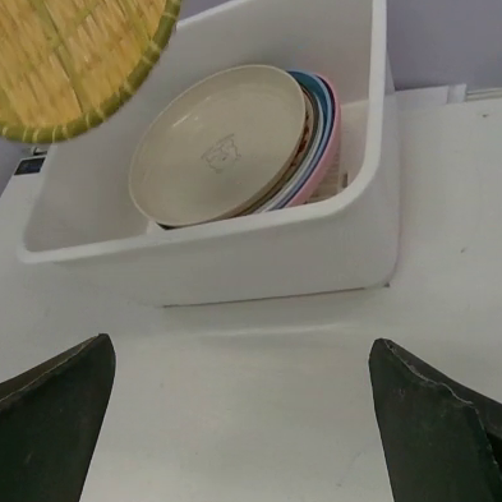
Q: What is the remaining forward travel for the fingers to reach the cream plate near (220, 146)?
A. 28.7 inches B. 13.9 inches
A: B
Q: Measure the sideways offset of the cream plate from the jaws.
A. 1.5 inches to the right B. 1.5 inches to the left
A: B
